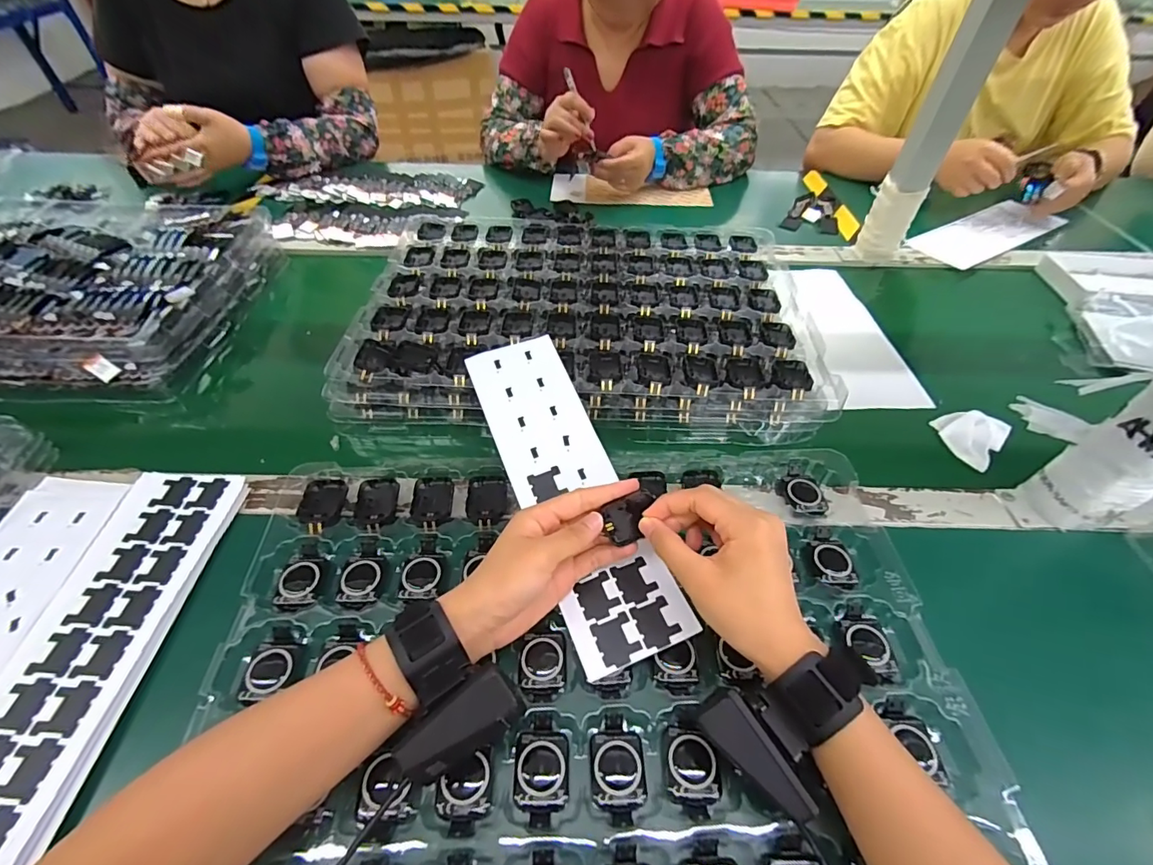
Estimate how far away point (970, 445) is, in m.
0.491
